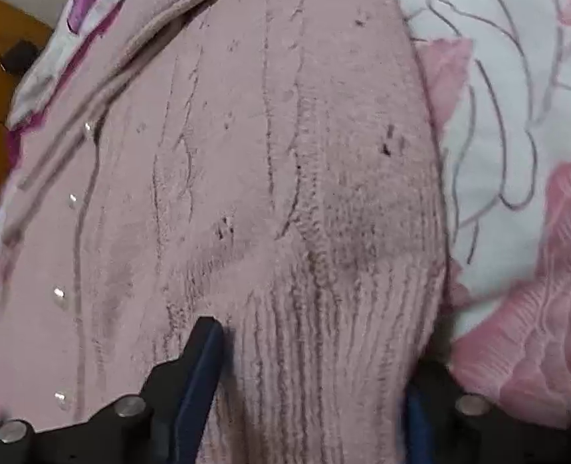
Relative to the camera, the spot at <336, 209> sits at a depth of 4 inches.
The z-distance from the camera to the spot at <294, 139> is 5 inches.
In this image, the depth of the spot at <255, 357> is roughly 4 inches.
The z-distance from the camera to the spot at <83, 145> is 11 inches.
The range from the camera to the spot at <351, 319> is 4 inches.
